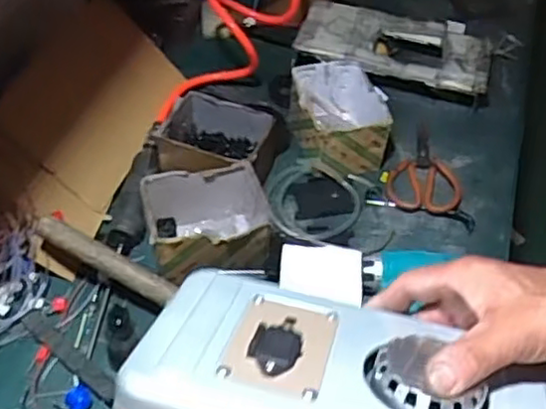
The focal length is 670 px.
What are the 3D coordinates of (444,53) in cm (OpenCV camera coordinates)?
(29.0, -25.8, 112.7)

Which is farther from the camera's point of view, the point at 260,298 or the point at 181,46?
the point at 181,46

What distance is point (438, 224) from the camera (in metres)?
0.925

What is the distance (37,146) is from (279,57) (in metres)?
0.415

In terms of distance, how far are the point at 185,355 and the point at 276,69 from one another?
82.1 centimetres

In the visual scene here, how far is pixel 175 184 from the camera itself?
83.1cm

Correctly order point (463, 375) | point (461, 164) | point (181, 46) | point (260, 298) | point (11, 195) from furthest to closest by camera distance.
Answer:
point (181, 46) > point (461, 164) > point (11, 195) > point (260, 298) > point (463, 375)

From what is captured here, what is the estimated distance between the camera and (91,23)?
984 millimetres

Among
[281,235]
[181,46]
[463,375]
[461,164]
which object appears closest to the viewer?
[463,375]

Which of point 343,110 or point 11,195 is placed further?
point 343,110

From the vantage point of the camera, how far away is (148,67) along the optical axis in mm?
1040

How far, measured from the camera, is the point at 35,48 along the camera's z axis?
3.158 feet

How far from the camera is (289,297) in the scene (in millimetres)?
459

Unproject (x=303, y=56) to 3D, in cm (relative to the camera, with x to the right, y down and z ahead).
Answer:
(4.9, -23.4, 105.4)

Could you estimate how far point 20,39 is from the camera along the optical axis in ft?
3.108

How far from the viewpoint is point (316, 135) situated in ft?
2.976

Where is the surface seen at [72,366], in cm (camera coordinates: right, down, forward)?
(-22.1, 17.9, 74.8)

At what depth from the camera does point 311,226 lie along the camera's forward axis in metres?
0.906

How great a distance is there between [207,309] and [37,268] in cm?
44.6

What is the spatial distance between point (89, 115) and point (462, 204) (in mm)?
584

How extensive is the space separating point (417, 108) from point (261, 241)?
0.421 metres

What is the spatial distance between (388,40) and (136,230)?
569 millimetres
